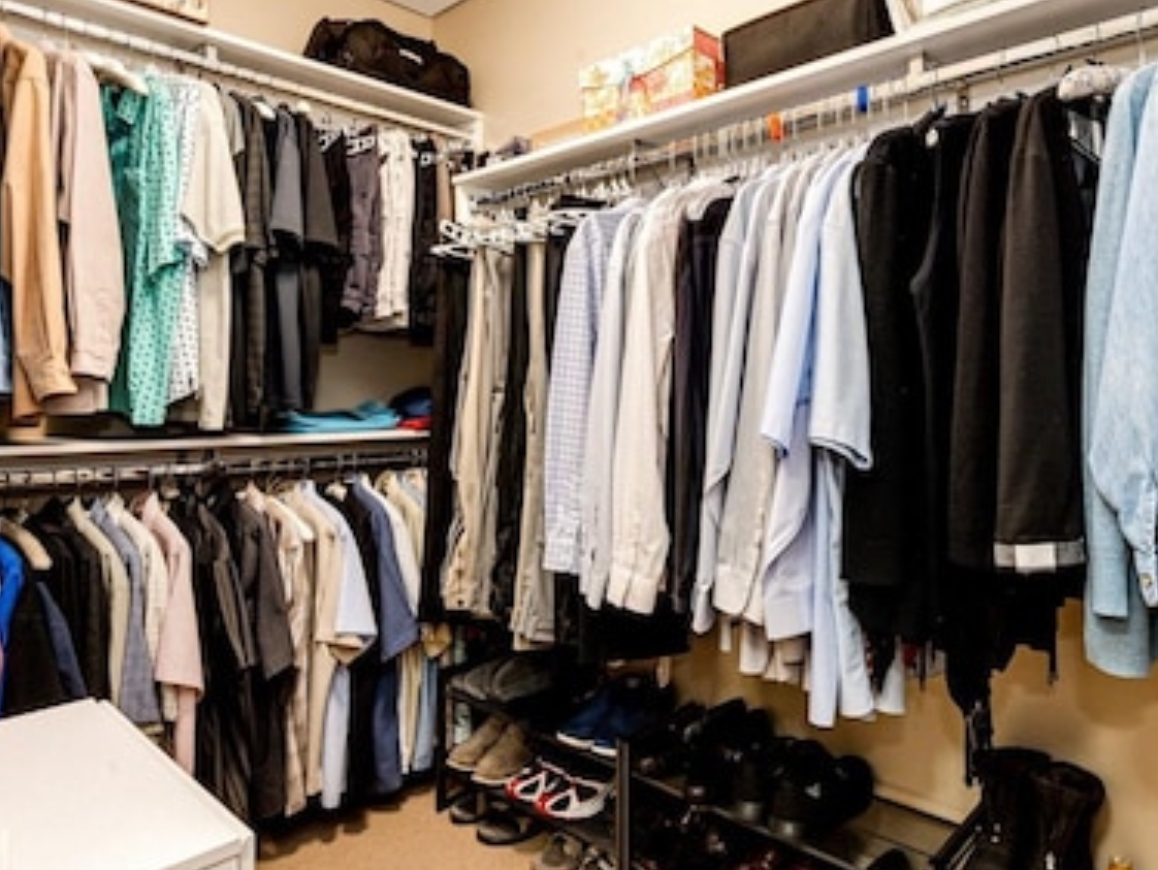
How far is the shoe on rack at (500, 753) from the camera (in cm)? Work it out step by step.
Endpoints: (522, 725), (473, 783)
True size ≈ 21.7 cm
Apparent size = sqrt((522 - 473)^2 + (783 - 725)^2) = 76 px
Focal length ≈ 810 px
Distance from the camera = focal length * true size / apparent size = 810 * 21.7 / 76 = 231.3 cm
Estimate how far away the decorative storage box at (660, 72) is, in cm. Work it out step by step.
Endpoints: (580, 102), (722, 52)
True size ≈ 35.7 cm
Apparent size = sqrt((722 - 580)^2 + (102 - 52)^2) = 151 px
Distance from the camera = focal length * true size / apparent size = 810 * 35.7 / 151 = 191.5 cm
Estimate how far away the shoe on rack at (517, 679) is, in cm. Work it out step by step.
Endpoints: (490, 680), (552, 680)
True size ≈ 18.0 cm
Apparent size = 552 - 490 = 62 px
Distance from the camera = focal length * true size / apparent size = 810 * 18.0 / 62 = 235.2 cm
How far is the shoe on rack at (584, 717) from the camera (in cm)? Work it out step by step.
Endpoints: (611, 691), (565, 743)
True size ≈ 18.4 cm
Apparent size = sqrt((611 - 565)^2 + (743 - 691)^2) = 69 px
Distance from the camera = focal length * true size / apparent size = 810 * 18.4 / 69 = 216.0 cm
